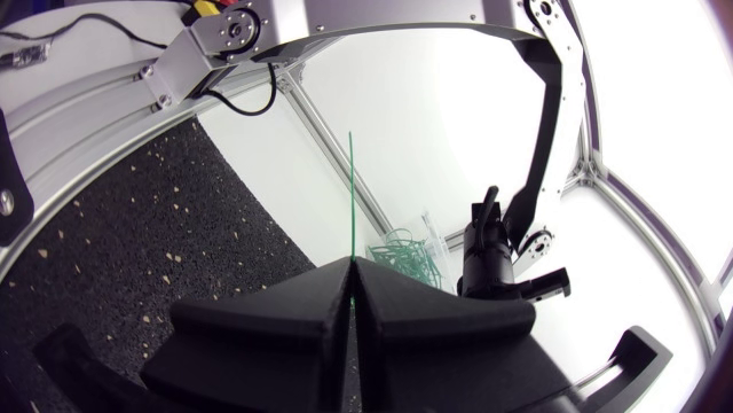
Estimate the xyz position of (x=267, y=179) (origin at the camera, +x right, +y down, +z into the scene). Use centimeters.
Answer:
(-13.2, -2.1, 37.3)

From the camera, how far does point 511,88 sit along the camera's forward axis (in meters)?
0.580

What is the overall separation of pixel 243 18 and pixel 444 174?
665 millimetres

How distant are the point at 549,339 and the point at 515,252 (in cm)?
42.3

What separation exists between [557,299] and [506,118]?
1.687 feet

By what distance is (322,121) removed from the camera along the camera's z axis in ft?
2.067

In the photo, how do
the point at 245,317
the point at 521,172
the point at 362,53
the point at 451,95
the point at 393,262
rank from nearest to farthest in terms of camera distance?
the point at 245,317 → the point at 393,262 → the point at 362,53 → the point at 451,95 → the point at 521,172

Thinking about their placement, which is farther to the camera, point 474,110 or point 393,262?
point 474,110

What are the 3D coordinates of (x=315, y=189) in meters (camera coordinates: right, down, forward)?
(-0.080, -0.008, 0.515)

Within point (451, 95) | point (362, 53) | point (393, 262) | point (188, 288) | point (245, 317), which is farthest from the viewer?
point (451, 95)

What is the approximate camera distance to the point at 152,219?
16.5cm

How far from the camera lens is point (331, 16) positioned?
0.593 ft

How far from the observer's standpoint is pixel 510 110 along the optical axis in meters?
0.613

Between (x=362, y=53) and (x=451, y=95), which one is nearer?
(x=362, y=53)

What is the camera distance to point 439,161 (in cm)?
70.2

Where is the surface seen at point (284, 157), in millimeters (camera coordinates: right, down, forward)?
(-127, -64, 451)

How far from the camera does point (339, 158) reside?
26.25 inches

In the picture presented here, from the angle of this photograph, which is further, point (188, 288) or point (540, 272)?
point (540, 272)

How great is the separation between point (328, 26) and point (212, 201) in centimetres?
20.1

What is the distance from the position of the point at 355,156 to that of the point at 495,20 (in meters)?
0.557

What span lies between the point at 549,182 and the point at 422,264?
0.979ft

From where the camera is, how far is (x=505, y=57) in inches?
21.20

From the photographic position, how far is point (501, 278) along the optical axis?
0.206 meters
